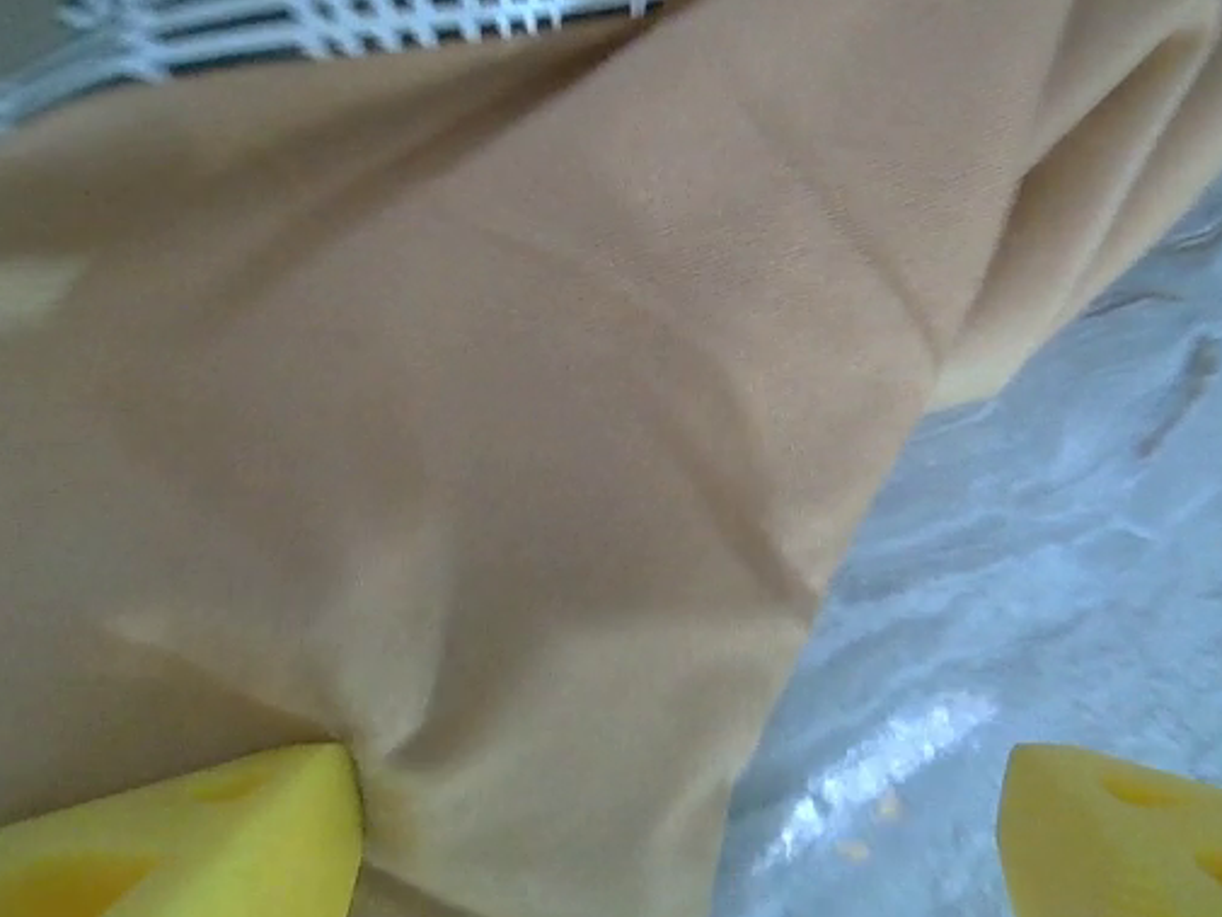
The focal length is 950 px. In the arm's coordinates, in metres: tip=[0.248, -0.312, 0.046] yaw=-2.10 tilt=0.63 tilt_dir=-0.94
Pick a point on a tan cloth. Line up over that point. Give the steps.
Tan cloth: at (456, 417)
Where the gripper would land: (663, 785)
Offset right in the image ≈ -0.022 m
Offset up in the image ≈ 0.038 m
Image right, in the arm's axes = (cos(yaw), sin(yaw)) = (cos(-2.10), sin(-2.10)) = (-0.505, -0.863)
Image up, in the arm's axes = (-sin(yaw), cos(yaw)) = (0.863, -0.505)
Move = offset right * image right + offset up * image up = -0.022 * (-0.505, -0.863) + 0.038 * (0.863, -0.505) = (0.044, 0.000) m
New position = tip + move = (0.248, -0.312) + (0.044, 0.000) = (0.292, -0.312) m
Distance to move = sqrt(0.044^2 + 0.000^2) = 0.044 m
Lined up before moving (within 0.02 m)? 0.044 >= 0.02, so no
